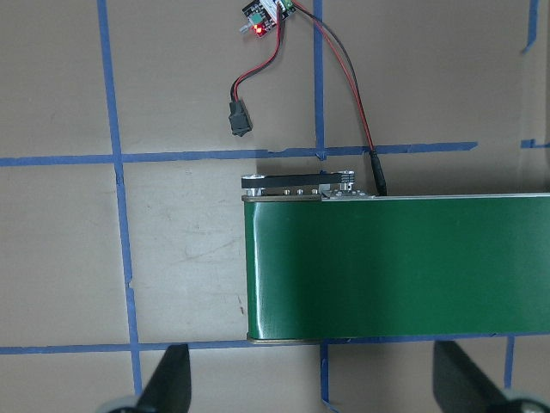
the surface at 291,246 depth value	41.3 cm
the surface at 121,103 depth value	46.0 cm
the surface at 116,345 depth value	50.7 cm
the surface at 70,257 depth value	48.8 cm
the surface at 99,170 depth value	47.2 cm
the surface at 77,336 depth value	50.4 cm
